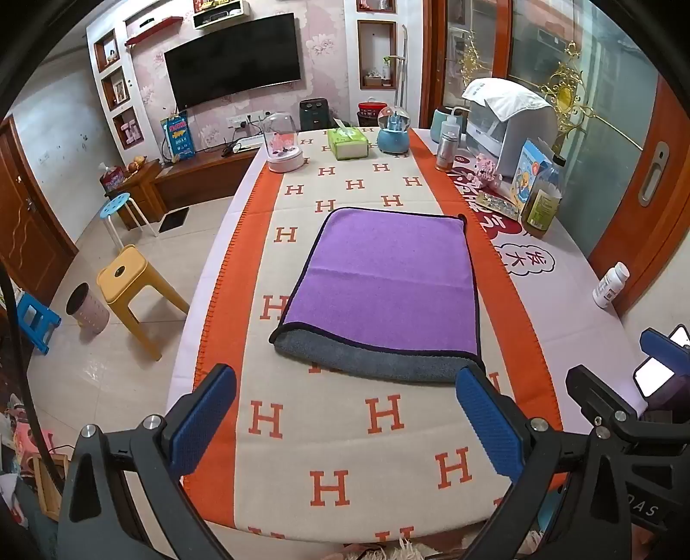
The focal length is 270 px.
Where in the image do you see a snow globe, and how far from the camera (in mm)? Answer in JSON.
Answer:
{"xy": [393, 133], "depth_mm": 675}

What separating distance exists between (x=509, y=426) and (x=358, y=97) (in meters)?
2.256

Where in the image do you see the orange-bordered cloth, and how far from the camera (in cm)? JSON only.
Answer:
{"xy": [509, 301], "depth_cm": 38.7}

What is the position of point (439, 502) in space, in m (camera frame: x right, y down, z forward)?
(0.112, 0.247, 0.223)

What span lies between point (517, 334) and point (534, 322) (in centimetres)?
5.1

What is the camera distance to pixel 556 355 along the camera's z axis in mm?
319

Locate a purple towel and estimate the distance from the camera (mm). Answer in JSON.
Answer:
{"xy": [388, 280], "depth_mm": 420}

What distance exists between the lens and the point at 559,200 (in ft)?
1.328

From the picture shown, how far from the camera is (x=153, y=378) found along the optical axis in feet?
3.560

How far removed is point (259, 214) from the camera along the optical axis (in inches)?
21.98

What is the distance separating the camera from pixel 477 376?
91mm

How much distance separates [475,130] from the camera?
2.152 feet

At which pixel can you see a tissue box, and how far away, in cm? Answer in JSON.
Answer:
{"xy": [347, 142], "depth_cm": 66.4}

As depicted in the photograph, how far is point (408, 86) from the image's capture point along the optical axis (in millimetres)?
1519

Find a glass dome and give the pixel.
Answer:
(283,146)

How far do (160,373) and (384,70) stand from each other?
8.333 feet

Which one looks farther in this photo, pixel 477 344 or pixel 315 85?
pixel 315 85

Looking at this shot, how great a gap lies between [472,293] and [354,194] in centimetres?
35.0

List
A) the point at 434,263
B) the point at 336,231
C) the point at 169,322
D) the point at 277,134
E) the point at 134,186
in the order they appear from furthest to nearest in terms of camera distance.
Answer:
the point at 134,186 → the point at 169,322 → the point at 277,134 → the point at 336,231 → the point at 434,263

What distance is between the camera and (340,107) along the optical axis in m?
1.801

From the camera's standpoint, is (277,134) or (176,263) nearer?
(277,134)

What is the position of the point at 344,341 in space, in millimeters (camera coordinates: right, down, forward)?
(1, 66, 347)
